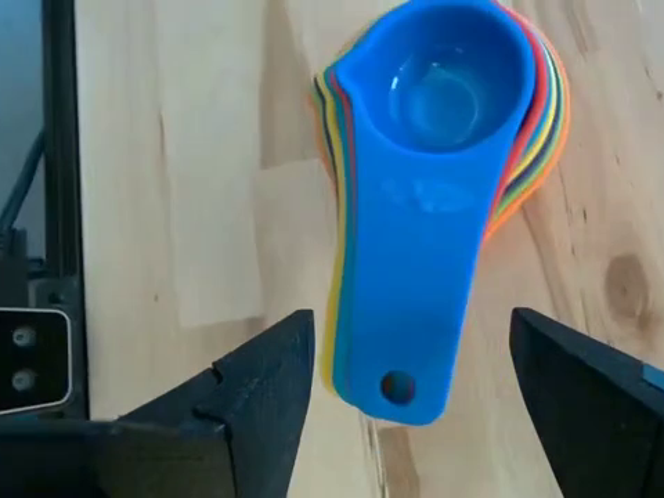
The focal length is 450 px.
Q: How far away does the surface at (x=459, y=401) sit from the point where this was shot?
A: 18.1 cm
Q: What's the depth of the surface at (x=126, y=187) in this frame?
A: 24.6 cm
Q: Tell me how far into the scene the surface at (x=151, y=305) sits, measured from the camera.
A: 22.9 cm
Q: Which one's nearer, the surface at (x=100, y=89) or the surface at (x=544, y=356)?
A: the surface at (x=544, y=356)
